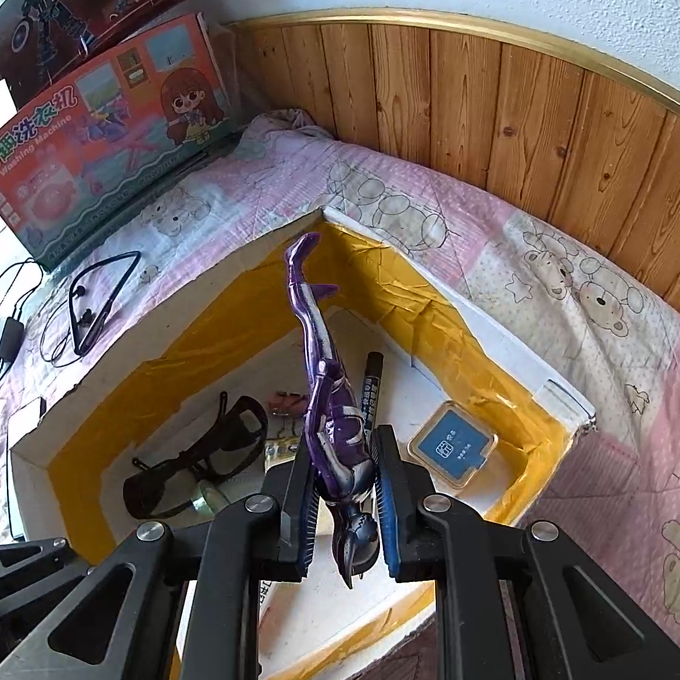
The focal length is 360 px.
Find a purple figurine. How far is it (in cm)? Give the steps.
Pixel: (334, 430)
Edge pixels: (305, 415), (357, 404)
Size in pixels = √((357 − 305)² + (415 − 404)²) = 53 px
Physical size ≈ 1.6 cm
Distance from the camera = focal length × physical size / size in pixels = 360 × 1.6 / 53 = 10.9 cm
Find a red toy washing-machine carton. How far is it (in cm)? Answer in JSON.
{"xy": [137, 110], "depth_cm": 44.6}
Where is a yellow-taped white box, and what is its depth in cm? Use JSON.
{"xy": [228, 330], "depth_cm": 26.2}
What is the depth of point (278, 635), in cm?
19.3
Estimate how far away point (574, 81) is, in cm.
22.4
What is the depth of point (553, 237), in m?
0.35
